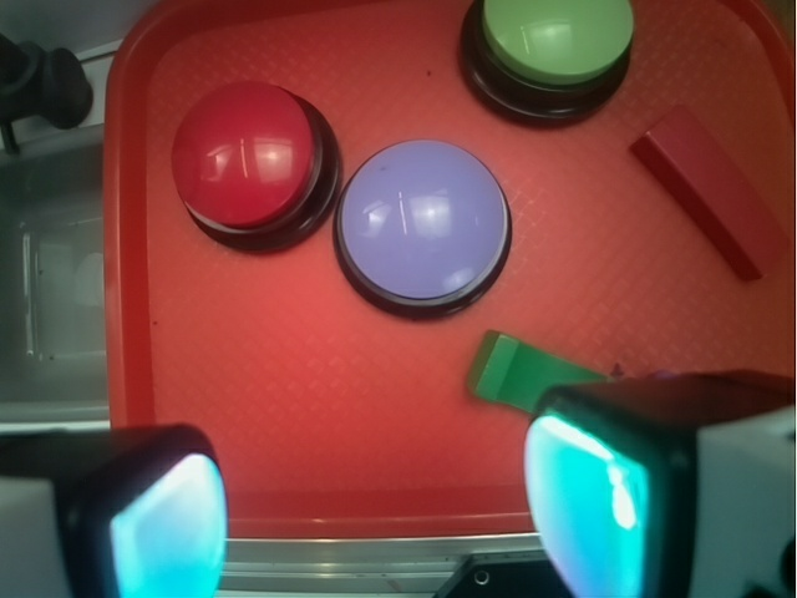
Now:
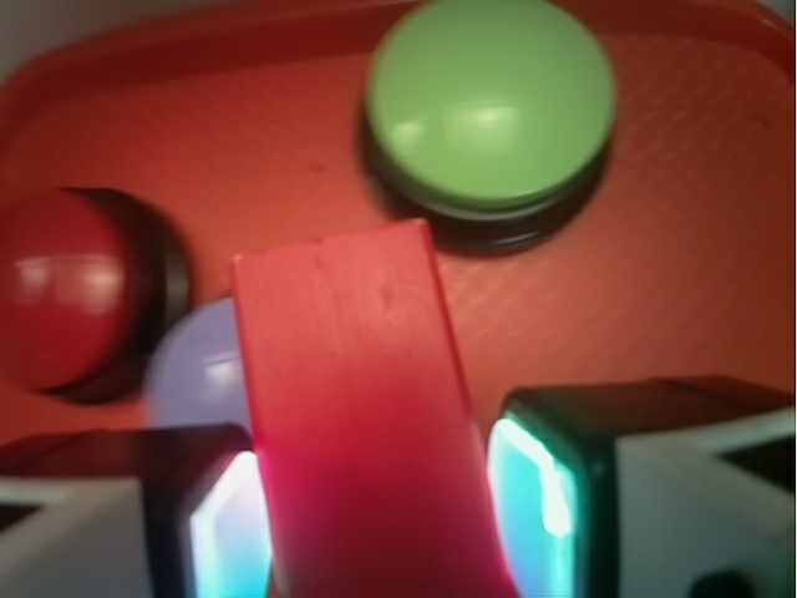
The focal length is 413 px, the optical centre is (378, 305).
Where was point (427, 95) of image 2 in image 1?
[518, 16]
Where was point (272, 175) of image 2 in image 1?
[392, 81]
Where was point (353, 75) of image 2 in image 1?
[445, 11]
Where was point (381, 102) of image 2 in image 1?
[488, 21]
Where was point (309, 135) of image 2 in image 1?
[417, 53]
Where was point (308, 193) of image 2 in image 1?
[421, 93]
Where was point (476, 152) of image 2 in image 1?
[551, 51]
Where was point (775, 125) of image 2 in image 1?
[729, 45]
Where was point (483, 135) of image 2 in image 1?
[555, 41]
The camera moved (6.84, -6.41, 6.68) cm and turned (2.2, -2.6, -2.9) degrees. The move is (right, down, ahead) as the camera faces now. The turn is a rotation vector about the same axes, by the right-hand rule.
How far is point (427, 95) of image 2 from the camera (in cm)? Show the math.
In image 1: (518, 16)
Lens distortion: too large to triangulate
Depth ~ 12.6 cm
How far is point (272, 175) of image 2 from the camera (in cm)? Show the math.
In image 1: (392, 81)
Lens distortion: small
Without the rotation = (392, 81) rotated by (-2.2, 2.6, 2.9) degrees = (421, 102)
Parallax in x = 421 - 272 = 149 px
Pixels from centre = 421 - 378 = 43 px
Depth = (focal length * move right - pixels from centre * move ahead) / parallax = (413 * 6.84 - 43 * 6.68) / 149 = (2824.92 - 287.24) / 149 = 2537.68 / 149 = 17.0 cm
